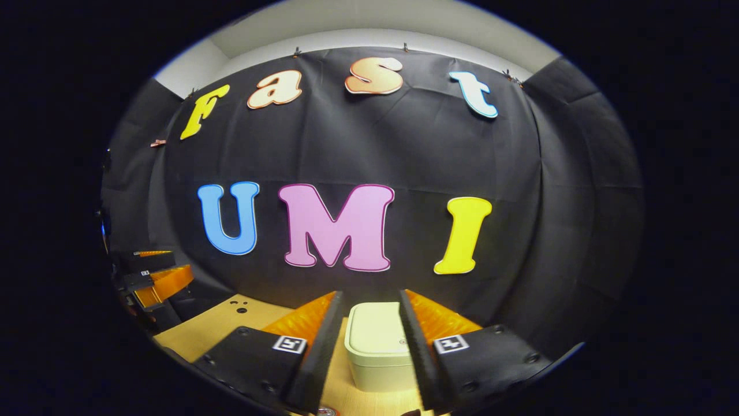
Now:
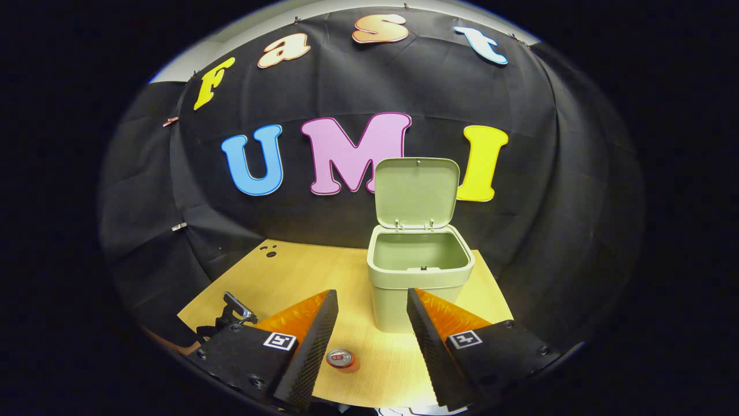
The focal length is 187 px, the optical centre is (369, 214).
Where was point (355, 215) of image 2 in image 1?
[331, 288]
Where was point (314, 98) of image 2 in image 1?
[296, 158]
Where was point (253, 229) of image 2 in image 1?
[223, 282]
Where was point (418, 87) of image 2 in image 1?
[404, 156]
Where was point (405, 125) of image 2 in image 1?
[387, 200]
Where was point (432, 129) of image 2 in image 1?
[415, 203]
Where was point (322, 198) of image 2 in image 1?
[297, 268]
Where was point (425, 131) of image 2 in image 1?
[408, 206]
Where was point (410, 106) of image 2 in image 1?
[394, 177]
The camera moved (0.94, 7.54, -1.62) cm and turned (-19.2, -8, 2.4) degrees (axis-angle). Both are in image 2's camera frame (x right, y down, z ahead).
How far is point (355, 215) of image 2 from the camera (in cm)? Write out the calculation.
Match in image 1: (331, 288)
Lens distortion: too large to triangulate
Estimated depth ≈ 69.5 cm
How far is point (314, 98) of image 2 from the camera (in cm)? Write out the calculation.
Match in image 1: (296, 158)
Lens distortion: too large to triangulate
Estimated depth ≈ 46.0 cm
